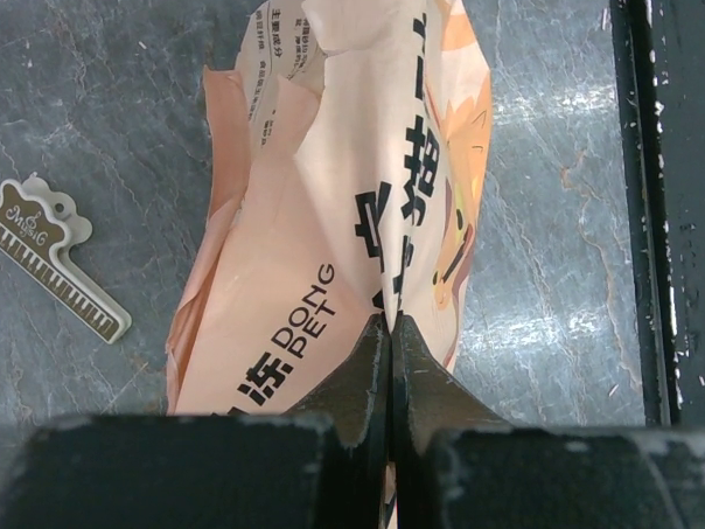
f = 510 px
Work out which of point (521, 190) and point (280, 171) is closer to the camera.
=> Point (280, 171)
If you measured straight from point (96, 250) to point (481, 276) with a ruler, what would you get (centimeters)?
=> 22.9 centimetres
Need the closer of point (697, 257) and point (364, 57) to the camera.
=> Point (364, 57)
